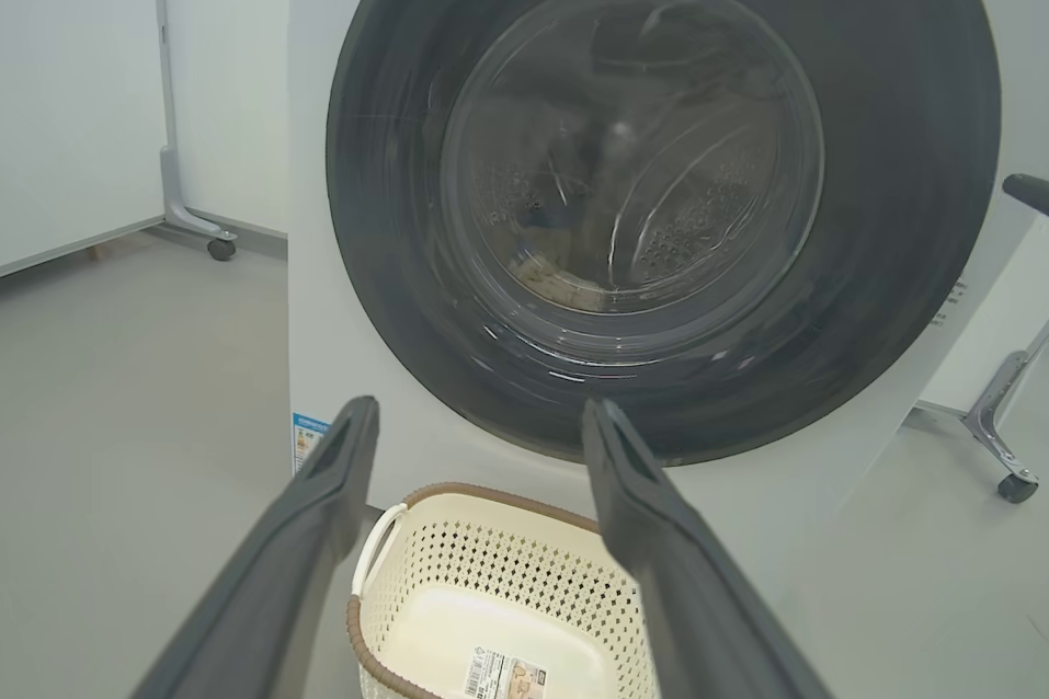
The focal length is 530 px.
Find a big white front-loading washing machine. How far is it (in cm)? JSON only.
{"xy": [650, 157], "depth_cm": 43.5}
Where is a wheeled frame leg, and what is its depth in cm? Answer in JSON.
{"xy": [1016, 491], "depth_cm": 93.9}
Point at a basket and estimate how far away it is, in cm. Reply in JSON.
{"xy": [494, 611], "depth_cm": 59.8}
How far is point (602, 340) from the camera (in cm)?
51.2
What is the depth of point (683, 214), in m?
0.447
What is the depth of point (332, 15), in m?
0.420
